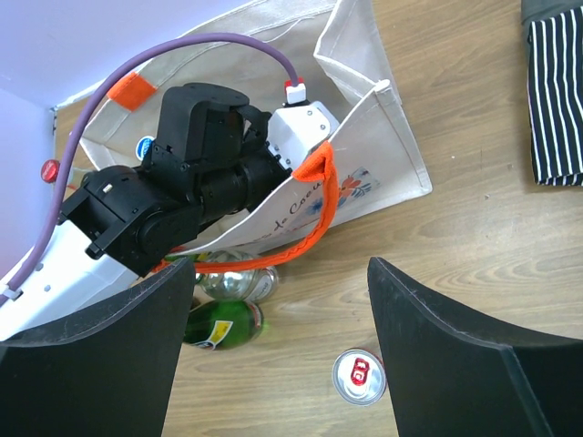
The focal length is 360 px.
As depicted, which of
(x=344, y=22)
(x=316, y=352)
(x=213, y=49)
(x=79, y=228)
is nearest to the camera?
(x=79, y=228)

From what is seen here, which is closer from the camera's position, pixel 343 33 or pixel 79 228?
pixel 79 228

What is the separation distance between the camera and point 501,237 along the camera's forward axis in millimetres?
431

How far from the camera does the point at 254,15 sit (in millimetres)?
324

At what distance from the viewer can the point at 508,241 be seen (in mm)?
427

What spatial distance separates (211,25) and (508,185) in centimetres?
38.5

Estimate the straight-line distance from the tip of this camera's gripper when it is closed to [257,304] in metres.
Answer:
0.41

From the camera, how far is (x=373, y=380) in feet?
1.09

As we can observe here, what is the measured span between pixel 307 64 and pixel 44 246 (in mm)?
294

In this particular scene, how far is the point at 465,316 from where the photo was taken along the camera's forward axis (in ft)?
0.28

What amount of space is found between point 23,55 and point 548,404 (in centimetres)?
94.5

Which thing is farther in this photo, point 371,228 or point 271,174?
point 371,228

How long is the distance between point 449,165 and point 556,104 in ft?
0.42

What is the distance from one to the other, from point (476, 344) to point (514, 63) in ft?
1.73

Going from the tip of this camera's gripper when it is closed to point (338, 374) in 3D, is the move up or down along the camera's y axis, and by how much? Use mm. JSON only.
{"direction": "down", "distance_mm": 131}

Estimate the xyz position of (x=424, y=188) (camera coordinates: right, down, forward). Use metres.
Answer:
(0.172, -0.042, 0.473)

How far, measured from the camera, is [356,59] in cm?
32.8

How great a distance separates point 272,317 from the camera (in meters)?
0.53

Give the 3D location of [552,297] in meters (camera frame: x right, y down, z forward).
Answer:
(0.292, 0.087, 0.399)

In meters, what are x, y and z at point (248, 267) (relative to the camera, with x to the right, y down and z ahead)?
(-0.051, 0.052, 0.400)

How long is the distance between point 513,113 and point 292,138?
303mm

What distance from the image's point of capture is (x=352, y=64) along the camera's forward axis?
0.32 m

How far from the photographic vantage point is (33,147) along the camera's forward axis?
0.82 metres

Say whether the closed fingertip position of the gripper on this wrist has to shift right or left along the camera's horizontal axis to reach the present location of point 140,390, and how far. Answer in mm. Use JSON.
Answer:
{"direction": "left", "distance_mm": 37}

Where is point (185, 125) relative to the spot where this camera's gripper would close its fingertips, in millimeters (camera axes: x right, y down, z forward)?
(-78, -93, 126)

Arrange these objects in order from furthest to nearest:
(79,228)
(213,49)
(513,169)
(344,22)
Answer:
1. (513,169)
2. (213,49)
3. (344,22)
4. (79,228)

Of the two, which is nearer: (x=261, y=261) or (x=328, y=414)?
(x=261, y=261)
